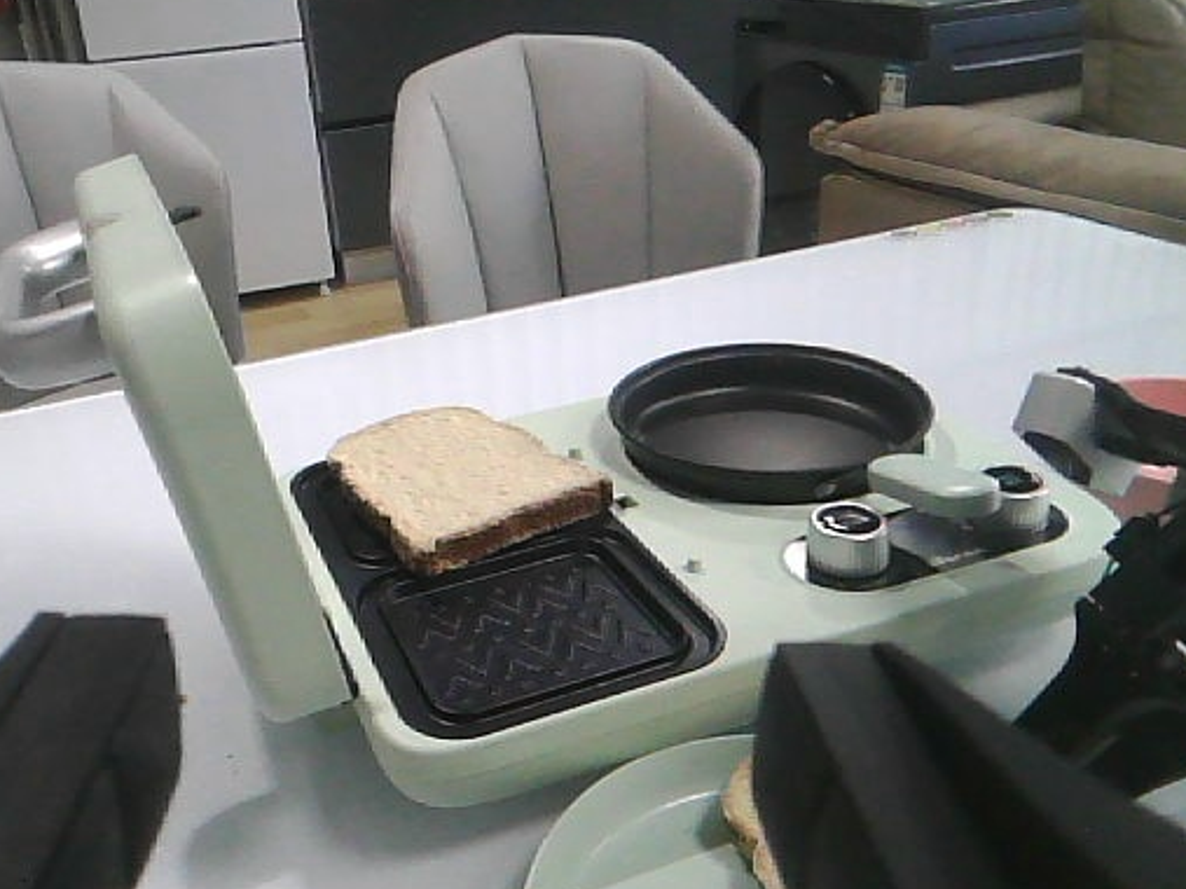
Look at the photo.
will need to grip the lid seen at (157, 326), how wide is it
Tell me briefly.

3.0 centimeters, roughly.

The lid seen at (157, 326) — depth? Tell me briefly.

About 32.6 centimeters.

